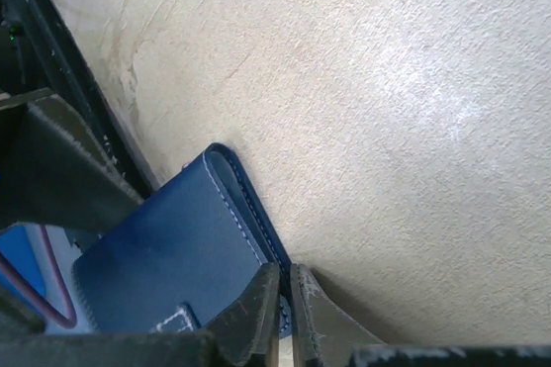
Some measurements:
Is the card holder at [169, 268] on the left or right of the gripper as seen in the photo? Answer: left
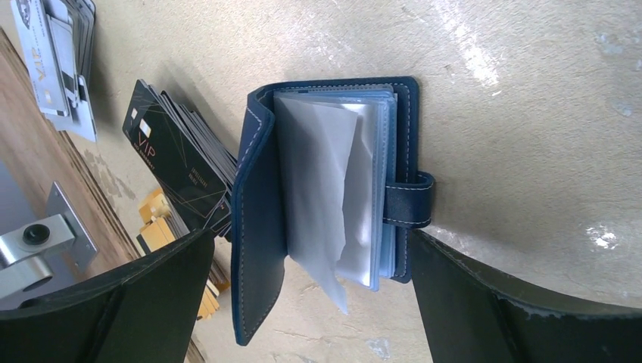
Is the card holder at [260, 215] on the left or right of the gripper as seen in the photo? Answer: left
